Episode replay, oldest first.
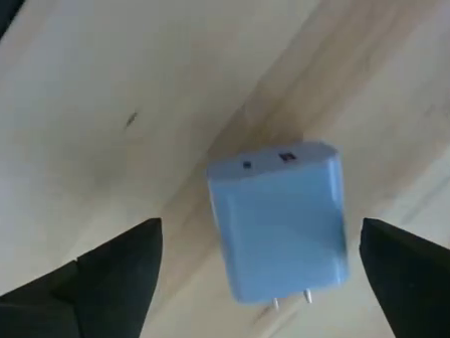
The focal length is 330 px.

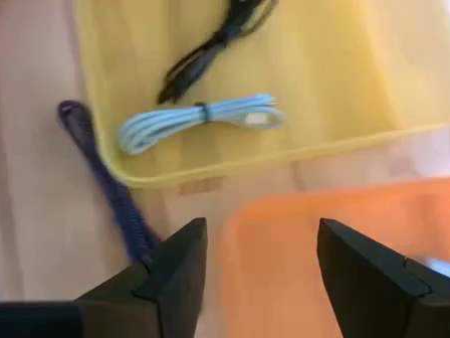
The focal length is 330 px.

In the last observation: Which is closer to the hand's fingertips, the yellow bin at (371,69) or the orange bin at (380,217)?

The orange bin

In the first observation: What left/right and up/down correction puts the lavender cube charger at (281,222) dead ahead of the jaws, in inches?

Right: 0.1 inches, up: 0.3 inches

